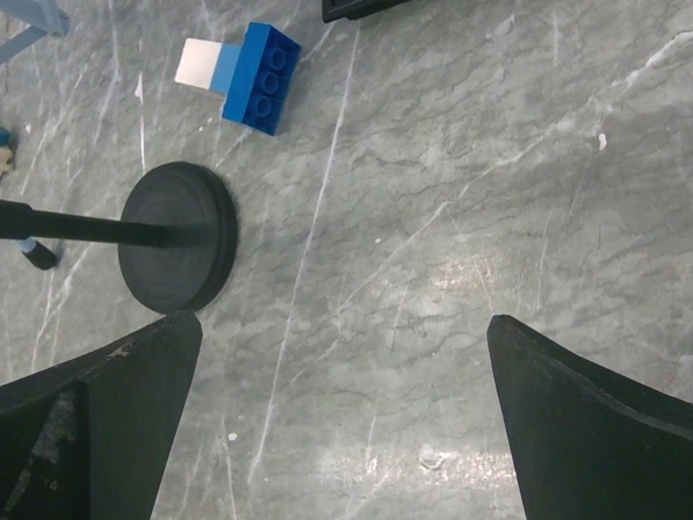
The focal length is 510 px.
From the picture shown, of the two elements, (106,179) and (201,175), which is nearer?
(201,175)

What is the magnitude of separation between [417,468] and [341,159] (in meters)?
0.19

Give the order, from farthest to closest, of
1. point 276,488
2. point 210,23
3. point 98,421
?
point 210,23
point 276,488
point 98,421

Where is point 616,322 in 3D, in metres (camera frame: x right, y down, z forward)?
(0.126, 0.029, 0.230)

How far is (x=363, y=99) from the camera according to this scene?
1.021 ft

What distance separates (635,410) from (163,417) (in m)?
0.10

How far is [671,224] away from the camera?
221 mm

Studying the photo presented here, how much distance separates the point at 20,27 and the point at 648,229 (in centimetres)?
63.4

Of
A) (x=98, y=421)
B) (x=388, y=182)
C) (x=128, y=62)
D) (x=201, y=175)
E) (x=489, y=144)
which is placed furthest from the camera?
(x=128, y=62)

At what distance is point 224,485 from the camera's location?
350mm

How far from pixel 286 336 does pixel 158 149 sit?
19.7 cm

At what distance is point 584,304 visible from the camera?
0.24 m

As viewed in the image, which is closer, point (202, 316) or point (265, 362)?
point (265, 362)

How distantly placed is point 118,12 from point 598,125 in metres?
0.42

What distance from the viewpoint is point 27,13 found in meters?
0.41

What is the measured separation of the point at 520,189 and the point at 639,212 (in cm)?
5.6

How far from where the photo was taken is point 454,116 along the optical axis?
0.916 ft

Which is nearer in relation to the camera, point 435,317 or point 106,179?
point 435,317

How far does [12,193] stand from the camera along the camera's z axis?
1.745 feet

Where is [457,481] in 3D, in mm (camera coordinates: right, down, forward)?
(59, 117, 264)

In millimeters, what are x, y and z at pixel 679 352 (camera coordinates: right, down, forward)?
(146, 41, 216)

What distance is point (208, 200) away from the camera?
354 mm

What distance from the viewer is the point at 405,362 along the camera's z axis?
0.28 metres
